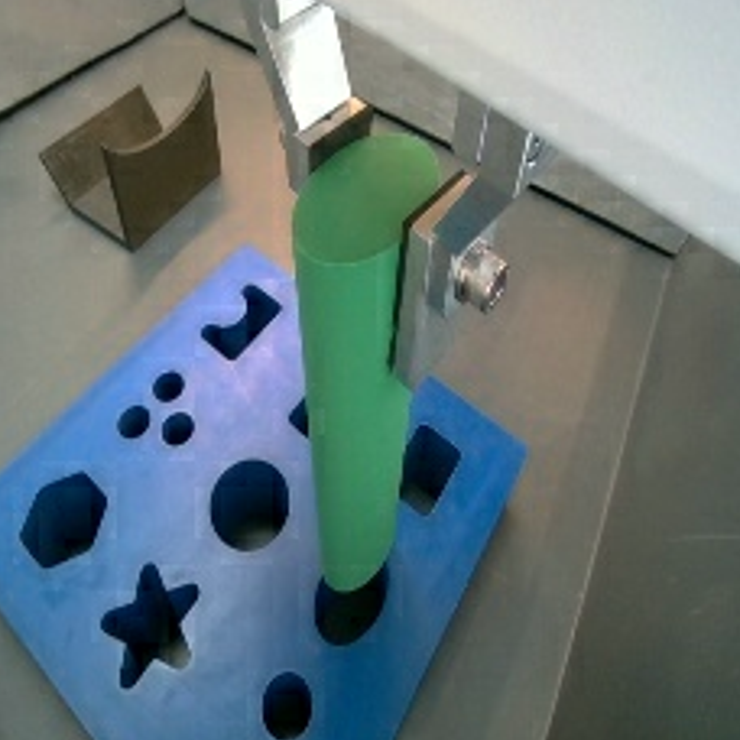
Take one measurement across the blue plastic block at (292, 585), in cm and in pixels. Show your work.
True size ≈ 22.5 cm
Edge pixels: (99, 380), (406, 706)
Size in the image = √((406 − 99)² + (706 − 380)²) = 448 px
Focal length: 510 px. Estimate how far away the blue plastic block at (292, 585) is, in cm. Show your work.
Depth = focal length × true size / size in the image = 510 × 22.5 / 448 = 25.6 cm
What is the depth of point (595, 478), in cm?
35.3
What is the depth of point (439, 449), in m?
0.310
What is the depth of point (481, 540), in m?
0.270
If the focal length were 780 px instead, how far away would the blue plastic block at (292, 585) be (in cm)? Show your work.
Depth = focal length × true size / size in the image = 780 × 22.5 / 448 = 39.2 cm
